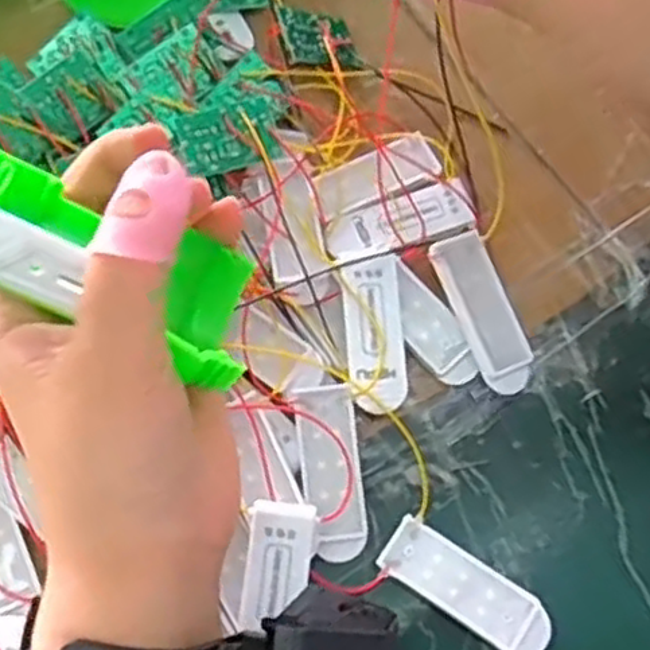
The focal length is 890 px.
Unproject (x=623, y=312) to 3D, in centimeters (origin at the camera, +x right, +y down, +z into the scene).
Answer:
(11.0, -0.4, 33.0)

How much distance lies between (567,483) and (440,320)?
7.2 cm

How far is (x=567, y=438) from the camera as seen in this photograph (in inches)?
12.34

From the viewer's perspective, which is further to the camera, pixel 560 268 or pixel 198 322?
pixel 560 268

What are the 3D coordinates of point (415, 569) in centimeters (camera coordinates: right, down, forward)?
(3.0, 8.1, 29.3)

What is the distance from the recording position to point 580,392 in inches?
12.60

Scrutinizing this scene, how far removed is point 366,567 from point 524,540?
0.178ft

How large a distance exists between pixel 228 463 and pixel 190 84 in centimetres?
16.9

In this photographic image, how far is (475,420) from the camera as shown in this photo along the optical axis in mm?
317

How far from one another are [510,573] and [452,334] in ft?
0.278

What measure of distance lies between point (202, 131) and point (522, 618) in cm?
20.2

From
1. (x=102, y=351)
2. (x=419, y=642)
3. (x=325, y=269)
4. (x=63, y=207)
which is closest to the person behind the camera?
(x=102, y=351)

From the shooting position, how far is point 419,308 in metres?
0.322

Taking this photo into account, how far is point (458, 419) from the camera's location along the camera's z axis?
317 mm

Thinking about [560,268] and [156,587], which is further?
[560,268]

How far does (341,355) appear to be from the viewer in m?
0.311

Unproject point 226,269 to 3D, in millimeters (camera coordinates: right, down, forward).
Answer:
(-29, -16, 266)

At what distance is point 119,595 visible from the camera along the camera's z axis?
8.68 inches

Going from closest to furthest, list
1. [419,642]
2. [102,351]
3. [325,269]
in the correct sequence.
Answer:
[102,351] < [419,642] < [325,269]

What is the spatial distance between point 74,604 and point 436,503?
0.133 metres

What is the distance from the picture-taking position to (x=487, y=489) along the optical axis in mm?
308

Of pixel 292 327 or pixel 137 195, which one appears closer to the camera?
pixel 137 195

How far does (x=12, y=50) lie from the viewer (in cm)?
38.8
